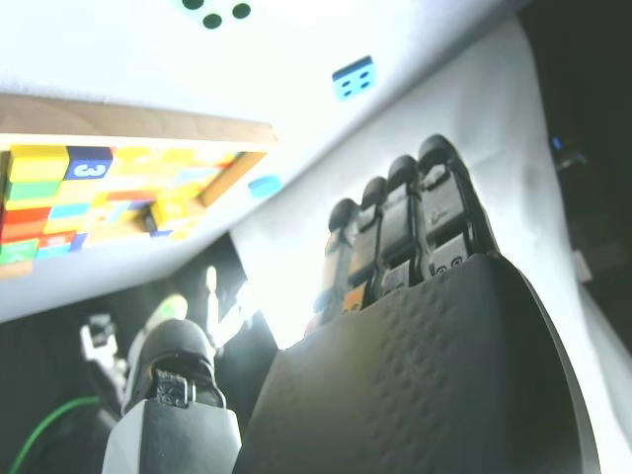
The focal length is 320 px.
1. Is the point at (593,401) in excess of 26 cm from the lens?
yes
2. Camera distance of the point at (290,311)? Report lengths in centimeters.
It's about 71.6 cm away.
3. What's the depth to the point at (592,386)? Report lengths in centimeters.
It's about 44.1 cm away.
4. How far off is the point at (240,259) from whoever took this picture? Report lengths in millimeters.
I'd say 766 mm.
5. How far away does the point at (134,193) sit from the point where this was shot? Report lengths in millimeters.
Around 355 mm.
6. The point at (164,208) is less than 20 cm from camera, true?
no
